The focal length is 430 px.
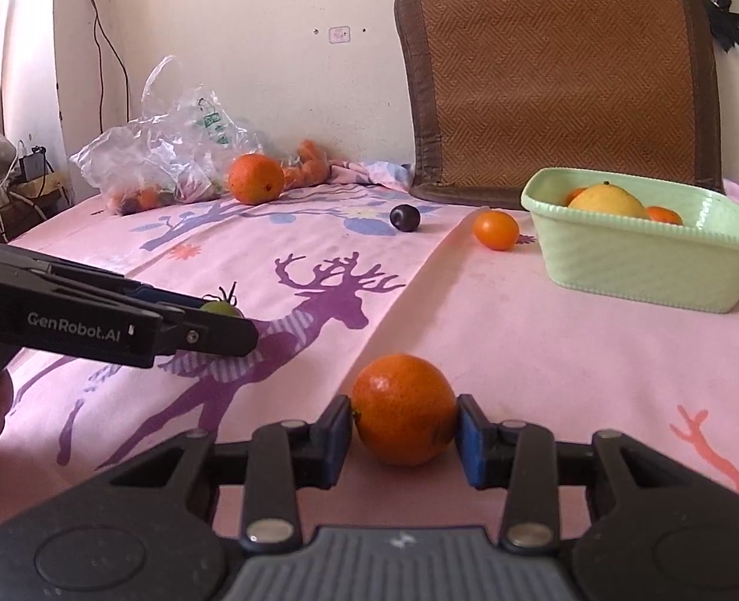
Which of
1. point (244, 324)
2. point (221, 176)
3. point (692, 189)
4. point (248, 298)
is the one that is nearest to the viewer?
point (244, 324)

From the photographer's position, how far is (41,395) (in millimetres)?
195

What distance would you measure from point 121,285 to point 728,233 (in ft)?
1.351

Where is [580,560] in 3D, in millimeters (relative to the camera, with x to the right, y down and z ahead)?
(28, 36, 47)

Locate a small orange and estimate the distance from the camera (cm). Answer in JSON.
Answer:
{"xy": [404, 416], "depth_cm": 11.8}

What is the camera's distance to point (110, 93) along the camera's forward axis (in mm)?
758

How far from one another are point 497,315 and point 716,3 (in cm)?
48.5

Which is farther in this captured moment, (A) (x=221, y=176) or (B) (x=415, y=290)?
(A) (x=221, y=176)

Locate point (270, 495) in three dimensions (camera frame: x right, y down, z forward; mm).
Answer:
(-17, 32, 67)

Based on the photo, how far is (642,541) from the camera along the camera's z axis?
0.157 feet

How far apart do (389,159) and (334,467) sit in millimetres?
557

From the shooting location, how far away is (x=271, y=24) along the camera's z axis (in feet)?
1.882

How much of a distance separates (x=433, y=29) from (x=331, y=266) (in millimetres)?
370

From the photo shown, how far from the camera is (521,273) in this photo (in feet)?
0.908

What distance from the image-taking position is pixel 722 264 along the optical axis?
0.619 ft

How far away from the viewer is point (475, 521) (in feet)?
0.411

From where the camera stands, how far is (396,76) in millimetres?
539

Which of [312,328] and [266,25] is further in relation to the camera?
[266,25]
